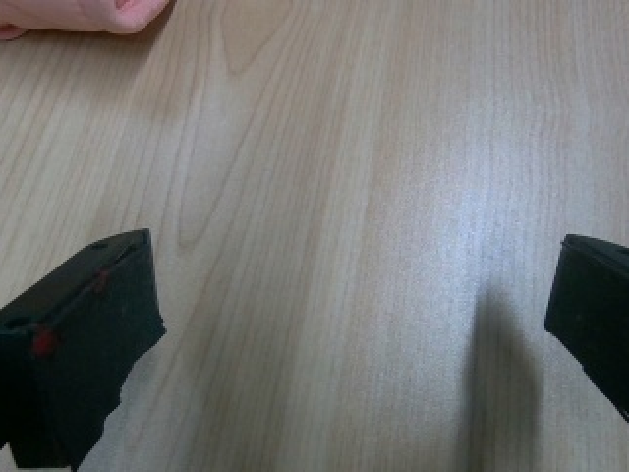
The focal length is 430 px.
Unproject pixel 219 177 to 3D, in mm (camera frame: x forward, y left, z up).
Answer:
(125, 28, 17)

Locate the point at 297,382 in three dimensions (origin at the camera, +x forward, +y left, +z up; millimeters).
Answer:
(106, 4, -36)

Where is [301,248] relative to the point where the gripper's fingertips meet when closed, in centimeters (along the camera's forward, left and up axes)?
(0.4, 1.3, 0.4)

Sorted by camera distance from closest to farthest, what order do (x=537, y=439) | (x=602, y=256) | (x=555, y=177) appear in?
(x=602, y=256) → (x=537, y=439) → (x=555, y=177)

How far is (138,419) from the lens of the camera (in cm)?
10.3

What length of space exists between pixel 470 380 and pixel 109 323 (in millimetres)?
84

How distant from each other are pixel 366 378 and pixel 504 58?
11.1 cm

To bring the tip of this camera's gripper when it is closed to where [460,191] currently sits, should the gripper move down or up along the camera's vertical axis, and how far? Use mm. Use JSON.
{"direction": "up", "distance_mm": 20}

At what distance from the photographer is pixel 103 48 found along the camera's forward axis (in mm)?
143

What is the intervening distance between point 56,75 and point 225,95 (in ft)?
0.189

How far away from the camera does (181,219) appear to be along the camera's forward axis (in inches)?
4.77

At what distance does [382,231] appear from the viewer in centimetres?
11.9

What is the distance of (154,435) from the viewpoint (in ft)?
0.335

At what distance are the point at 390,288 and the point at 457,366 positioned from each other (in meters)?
0.025

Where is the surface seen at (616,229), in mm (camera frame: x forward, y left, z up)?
(119, -84, 2)

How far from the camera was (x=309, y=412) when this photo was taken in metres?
0.104

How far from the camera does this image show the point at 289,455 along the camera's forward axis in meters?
0.100

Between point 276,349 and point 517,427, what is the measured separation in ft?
0.202

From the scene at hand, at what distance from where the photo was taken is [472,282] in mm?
114

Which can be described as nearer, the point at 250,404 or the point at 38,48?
the point at 250,404

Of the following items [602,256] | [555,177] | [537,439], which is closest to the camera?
[602,256]

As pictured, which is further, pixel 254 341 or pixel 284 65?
pixel 284 65

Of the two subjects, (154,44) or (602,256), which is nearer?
(602,256)

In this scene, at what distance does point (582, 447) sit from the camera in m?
0.100

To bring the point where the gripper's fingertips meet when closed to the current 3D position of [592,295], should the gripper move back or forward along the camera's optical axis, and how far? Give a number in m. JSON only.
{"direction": "back", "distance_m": 0.035}

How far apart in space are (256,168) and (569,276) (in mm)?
84

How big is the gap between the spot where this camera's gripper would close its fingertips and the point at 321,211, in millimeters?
18
